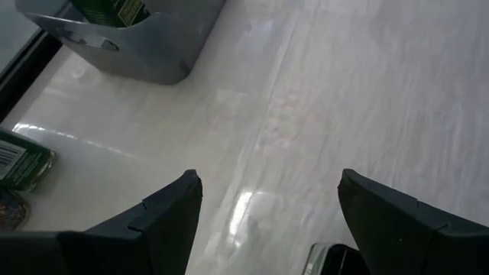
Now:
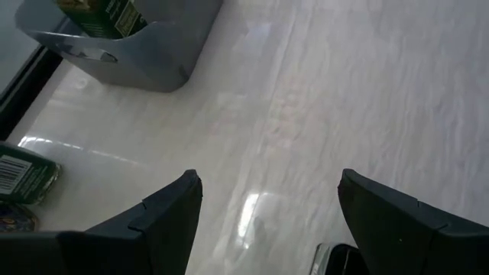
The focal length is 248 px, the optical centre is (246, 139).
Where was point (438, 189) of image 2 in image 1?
[434, 195]
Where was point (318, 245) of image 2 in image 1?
[313, 245]
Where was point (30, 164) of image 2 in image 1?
[24, 150]
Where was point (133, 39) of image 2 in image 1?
[135, 29]
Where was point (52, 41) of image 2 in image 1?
[52, 26]
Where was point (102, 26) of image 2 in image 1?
[104, 13]
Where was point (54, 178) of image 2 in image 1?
[48, 165]
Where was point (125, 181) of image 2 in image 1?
[120, 173]
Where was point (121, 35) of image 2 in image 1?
[124, 24]
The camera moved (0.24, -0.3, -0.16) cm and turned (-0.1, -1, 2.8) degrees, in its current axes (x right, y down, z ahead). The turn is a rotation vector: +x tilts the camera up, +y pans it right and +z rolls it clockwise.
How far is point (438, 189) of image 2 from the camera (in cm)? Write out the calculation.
Match in image 1: (434, 195)
Lens distortion: small
With the camera's turn undone = (434, 195) rotated by (0.1, 1, -2.8) degrees = (443, 186)
Shift in x = 443 - 438 = 5 px, too small to triangulate
Depth by eye ≈ 17.8 cm
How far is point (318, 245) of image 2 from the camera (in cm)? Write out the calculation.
Match in image 1: (313, 245)
Lens distortion: small
With the camera's turn undone = (313, 245) rotated by (0.1, 1, -2.8) degrees = (323, 242)
Shift in x = 323 - 318 = 5 px, too small to triangulate
Depth by eye ≈ 17.7 cm
